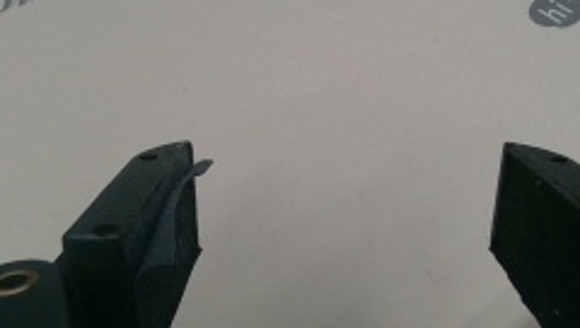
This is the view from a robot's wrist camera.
the beige rabbit tray at (329, 10) camera distance (inches):
9.9
sensor-to-spot at pixel (242, 162) distance (inches):
8.4
the spot at pixel (286, 143) distance to camera (inches):
8.5
sensor-to-spot at pixel (436, 307) distance (inches):
7.2
lens-to-spot at pixel (18, 167) distance (inches):
8.3
lens-to-spot at pixel (286, 208) distance (inches):
8.0
sensor-to-spot at pixel (250, 278) distance (inches):
7.4
